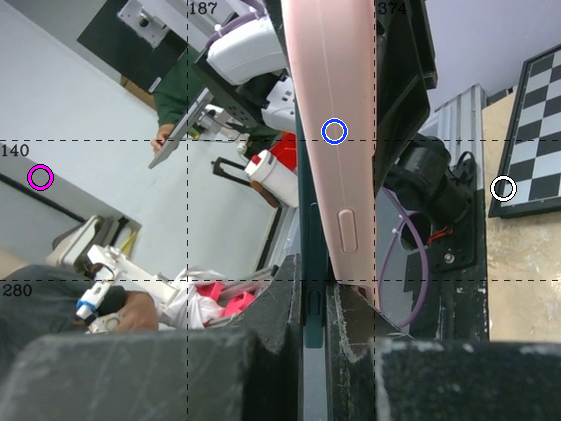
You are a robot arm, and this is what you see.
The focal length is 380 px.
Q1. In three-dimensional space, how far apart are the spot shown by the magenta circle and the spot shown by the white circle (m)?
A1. 2.76

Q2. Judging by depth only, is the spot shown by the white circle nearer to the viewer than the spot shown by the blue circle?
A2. No.

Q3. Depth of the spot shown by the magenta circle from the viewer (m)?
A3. 2.56

